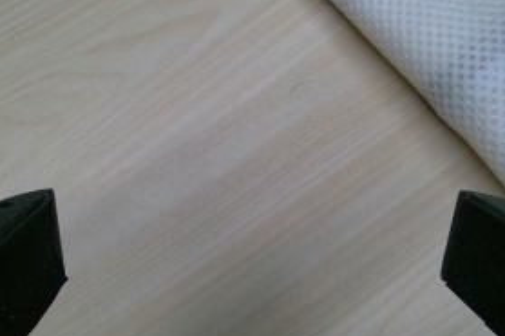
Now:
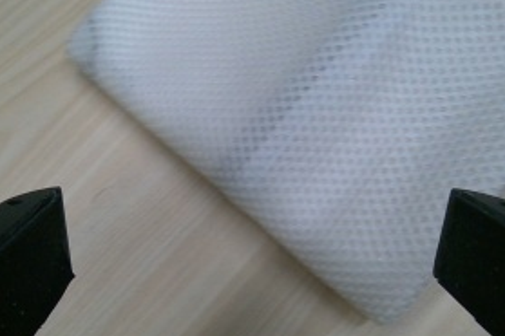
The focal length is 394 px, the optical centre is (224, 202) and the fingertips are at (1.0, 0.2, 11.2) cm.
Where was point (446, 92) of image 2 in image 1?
out of view
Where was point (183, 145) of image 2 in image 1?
[397, 50]
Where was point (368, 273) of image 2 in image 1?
out of view
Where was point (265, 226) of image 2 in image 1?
[473, 145]
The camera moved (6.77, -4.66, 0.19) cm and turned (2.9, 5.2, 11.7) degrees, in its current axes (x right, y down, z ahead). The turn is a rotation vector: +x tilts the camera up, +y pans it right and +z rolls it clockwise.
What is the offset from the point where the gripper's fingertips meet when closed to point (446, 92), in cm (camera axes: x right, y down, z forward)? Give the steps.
Match in image 1: out of view, so can't triangulate
Estimated depth ~ 18.2 cm
Right of the camera = (x - centre x) * depth / focal length = (446 - 224) * 18.2 / 394 = 10.3 cm
Down from the camera = (y - centre y) * depth / focal length = (92 - 202) * 18.2 / 394 = -5.1 cm
Offset = (right, down, depth) - fingertips = (10.3, -5.1, 18.2) - (1.0, 0.2, 11.2) = (9.3, -5.3, 7.0) cm
Between the fingers? no
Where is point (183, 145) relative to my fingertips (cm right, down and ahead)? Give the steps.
Match in image 1: (397, 50)
Lens distortion: small
Without the rotation = (397, 50) rotated by (-2.9, -5.2, -11.7) degrees = (323, 50)
Disparity in x = 323 - 183 = 140 px
Pixels from centre = 323 - 224 = 99 px
Depth = (focal length * move right - pixels from centre * move ahead) / disparity = (394 * 6.77 - 99 * 0.19) / 140 = (2667.38 - 18.81) / 140 = 2648.57 / 140 = 18.9 cm
Right of the camera = (x - centre x) * depth / focal length = (183 - 224) * 18.9 / 394 = -2.0 cm
Down from the camera = (y - centre y) * depth / focal length = (145 - 202) * 18.9 / 394 = -2.7 cm
Offset = (right, down, depth) - fingertips = (-2.0, -2.7, 18.9) - (1.0, 0.2, 11.2) = (-3.0, -2.9, 7.7) cm
Between the fingers? no
